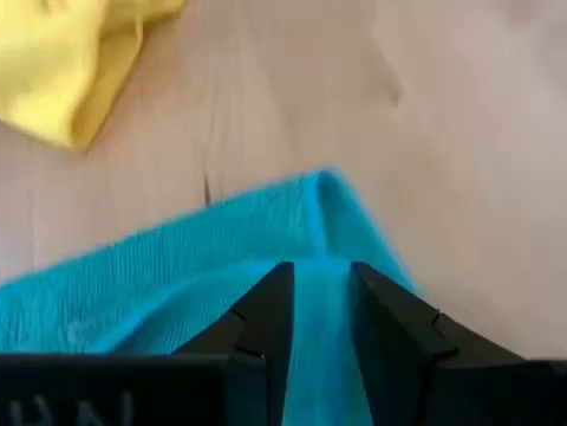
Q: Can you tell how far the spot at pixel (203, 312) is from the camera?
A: The photo places the spot at pixel (203, 312) at a depth of 13.5 cm.
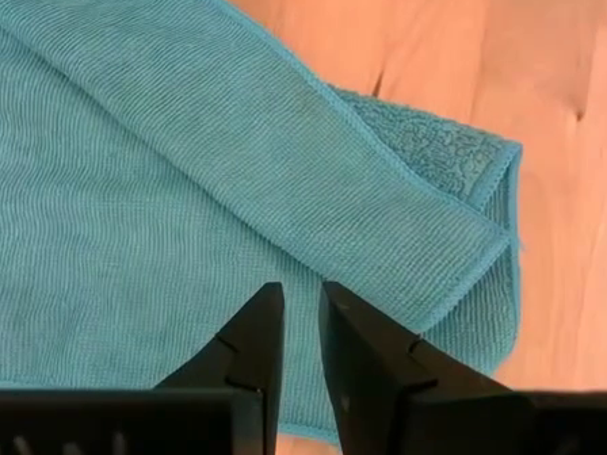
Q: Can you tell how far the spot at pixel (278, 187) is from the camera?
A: The photo places the spot at pixel (278, 187) at a depth of 18.7 cm.
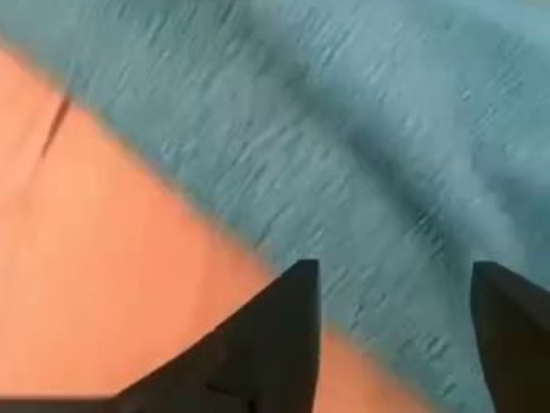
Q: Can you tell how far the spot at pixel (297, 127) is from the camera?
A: The photo places the spot at pixel (297, 127) at a depth of 14.7 cm.
